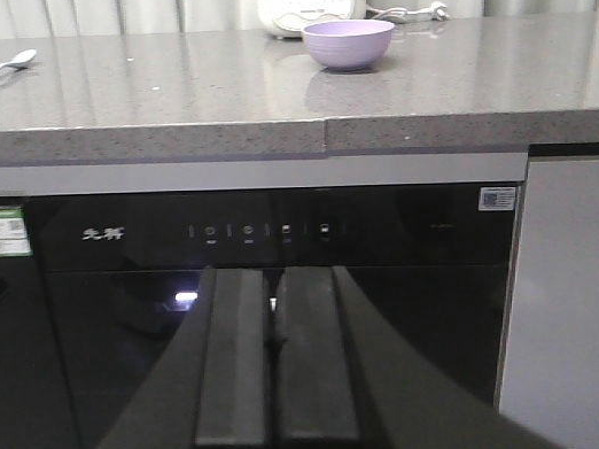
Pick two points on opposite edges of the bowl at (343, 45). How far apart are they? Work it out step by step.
True size ~ 11.5 cm
Edge pixels: (305, 45), (388, 45)
Size in pixels = 388 - 305 = 83 px
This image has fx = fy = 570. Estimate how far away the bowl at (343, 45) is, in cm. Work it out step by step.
Depth = focal length * true size / size in pixels = 570 * 11.5 / 83 = 79.0 cm
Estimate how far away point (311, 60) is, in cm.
90.0
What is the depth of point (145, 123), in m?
0.655
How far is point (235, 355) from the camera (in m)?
0.088
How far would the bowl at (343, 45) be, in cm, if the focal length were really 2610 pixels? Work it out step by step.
Depth = focal length * true size / size in pixels = 2610 * 11.5 / 83 = 361.6 cm
